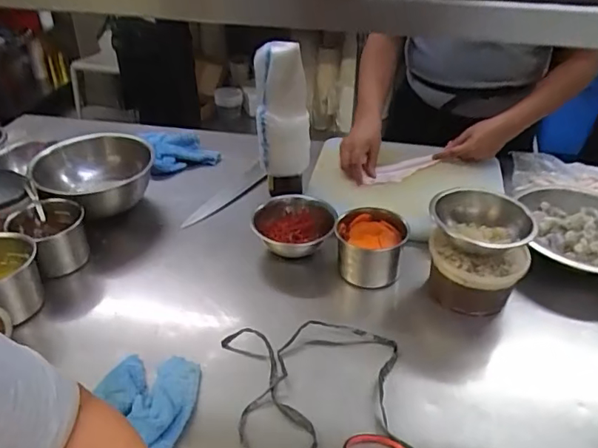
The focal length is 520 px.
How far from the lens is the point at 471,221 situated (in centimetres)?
84.0

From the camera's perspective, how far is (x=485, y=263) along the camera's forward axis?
793mm

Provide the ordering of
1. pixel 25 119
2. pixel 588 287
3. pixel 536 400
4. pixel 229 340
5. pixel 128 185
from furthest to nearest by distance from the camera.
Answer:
1. pixel 25 119
2. pixel 128 185
3. pixel 588 287
4. pixel 229 340
5. pixel 536 400

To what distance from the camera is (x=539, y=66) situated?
1259 mm

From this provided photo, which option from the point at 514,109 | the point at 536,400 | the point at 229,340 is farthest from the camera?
the point at 514,109

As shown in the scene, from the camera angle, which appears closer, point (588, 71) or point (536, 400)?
point (536, 400)

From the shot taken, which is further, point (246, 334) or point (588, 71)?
point (588, 71)

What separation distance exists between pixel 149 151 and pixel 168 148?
151 mm

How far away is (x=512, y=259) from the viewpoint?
0.781 meters

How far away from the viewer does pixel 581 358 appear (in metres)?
0.747

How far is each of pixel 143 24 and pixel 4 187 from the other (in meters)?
1.594

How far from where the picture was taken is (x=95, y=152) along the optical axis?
1074 millimetres

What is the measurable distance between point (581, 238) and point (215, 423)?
0.716 m

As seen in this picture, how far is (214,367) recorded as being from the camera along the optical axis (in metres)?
0.735

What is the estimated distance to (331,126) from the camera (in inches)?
110.87

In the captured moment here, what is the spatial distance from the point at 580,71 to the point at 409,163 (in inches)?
17.33

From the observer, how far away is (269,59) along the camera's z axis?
0.928 metres

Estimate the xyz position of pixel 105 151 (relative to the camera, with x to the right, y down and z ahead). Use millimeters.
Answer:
(-402, -151, 1070)

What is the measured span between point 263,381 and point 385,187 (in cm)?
54.2

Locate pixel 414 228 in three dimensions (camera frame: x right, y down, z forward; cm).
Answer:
(21.6, 0.8, 97.0)

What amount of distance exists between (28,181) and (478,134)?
0.916m

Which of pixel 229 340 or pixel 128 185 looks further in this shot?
pixel 128 185

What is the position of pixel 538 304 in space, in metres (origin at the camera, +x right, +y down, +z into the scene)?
(0.381, 0.129, 0.824)
